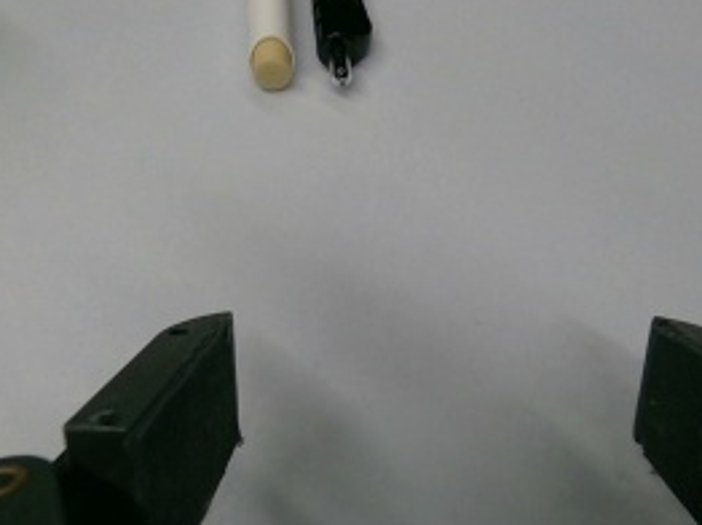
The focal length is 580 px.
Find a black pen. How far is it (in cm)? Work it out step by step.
Position in the image: (341, 30)
Endpoints: (314, 35), (370, 31)
Apparent span = sqrt((370 - 314)^2 + (35 - 31)^2) = 56 px
Physical span: about 1.6 cm
Depth = focal length * physical span / apparent span = 580 * 1.6 / 56 = 16.6 cm
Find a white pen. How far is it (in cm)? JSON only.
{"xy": [269, 36], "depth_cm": 15.5}
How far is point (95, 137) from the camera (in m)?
0.154
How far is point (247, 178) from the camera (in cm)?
14.7
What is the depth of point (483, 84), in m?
0.163
